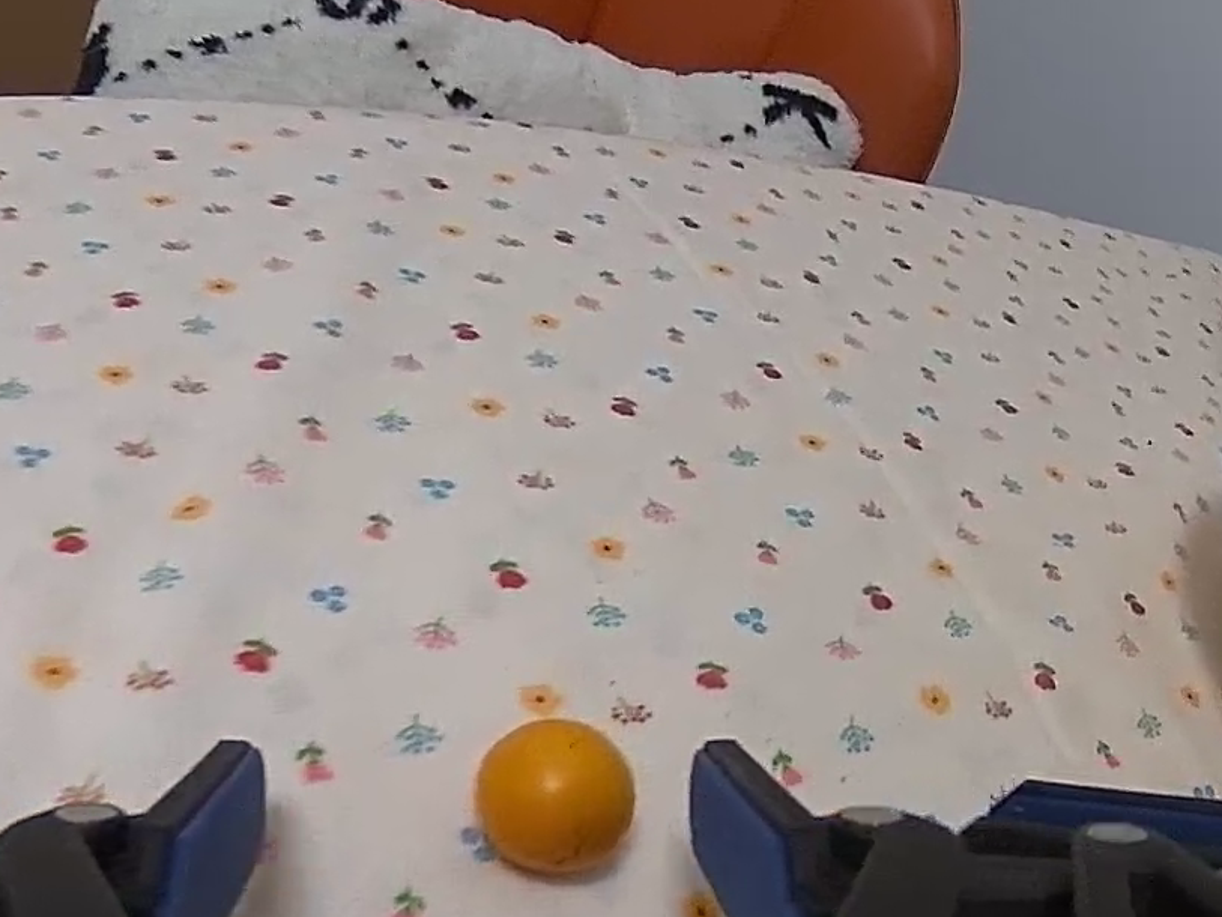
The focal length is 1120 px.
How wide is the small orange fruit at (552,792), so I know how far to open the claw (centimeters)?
2.5 cm

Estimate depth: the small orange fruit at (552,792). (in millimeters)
167 mm

